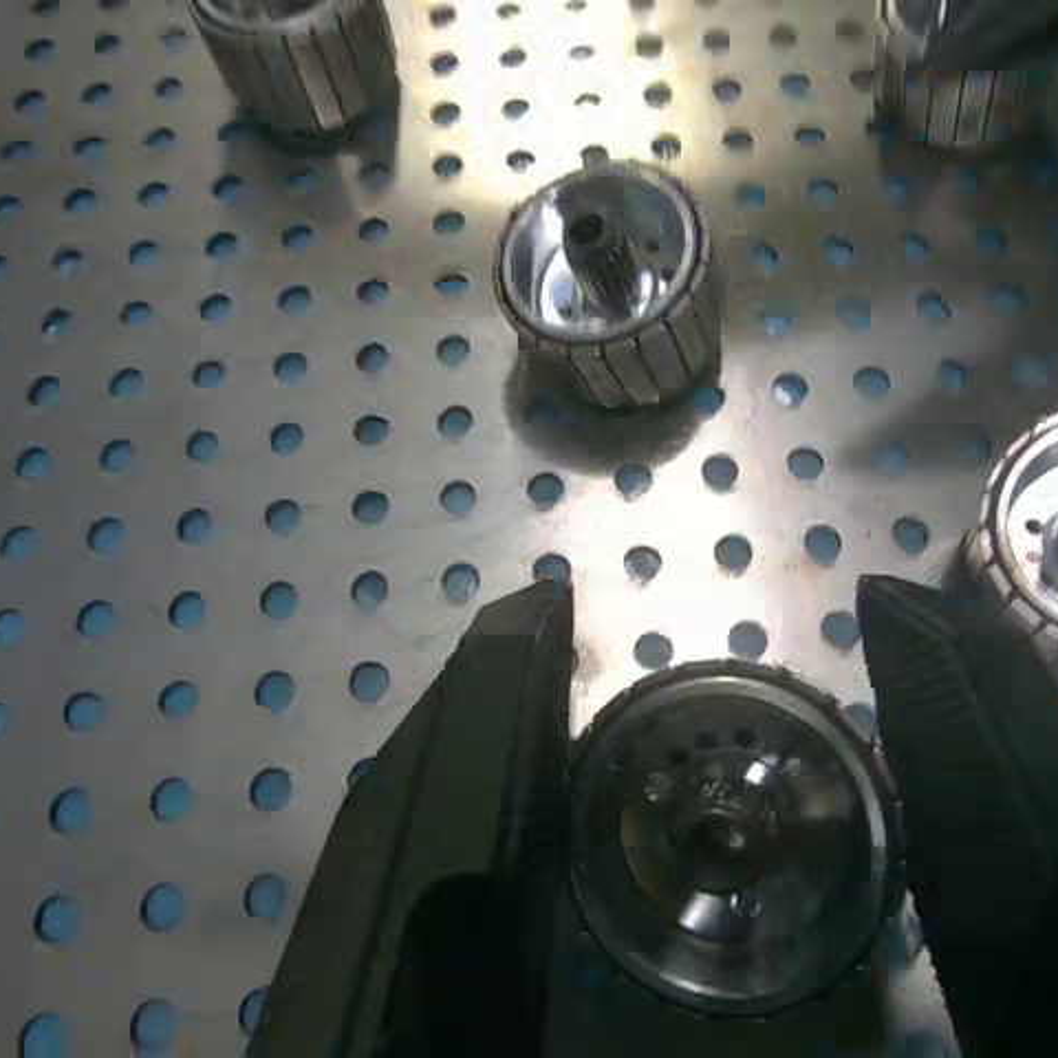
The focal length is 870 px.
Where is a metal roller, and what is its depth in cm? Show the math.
Position in the image: (728, 834)
Edges: (735, 662), (735, 1012)
Apparent span = 1012 - 662 = 350 px
True span ≈ 4.0 cm
Depth = focal length * true span / apparent span = 870 * 4.0 / 350 = 9.9 cm
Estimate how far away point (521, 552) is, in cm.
14.5
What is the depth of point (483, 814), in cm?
6.7
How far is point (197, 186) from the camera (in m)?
0.177
